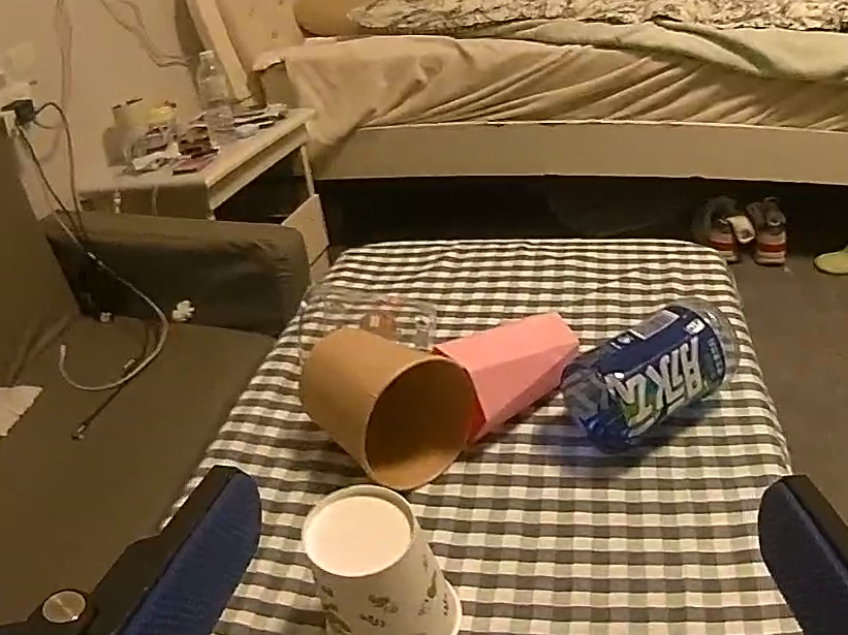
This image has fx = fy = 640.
- If a crop box centered on the pink cup were slid until it was centered on the blue bottle at pixel (653,378), would it slide left or right?
= right
- To stack the blue bottle at pixel (653,378) on top of the pink cup, which way across the picture must the blue bottle at pixel (653,378) be moved, left or right?
= left
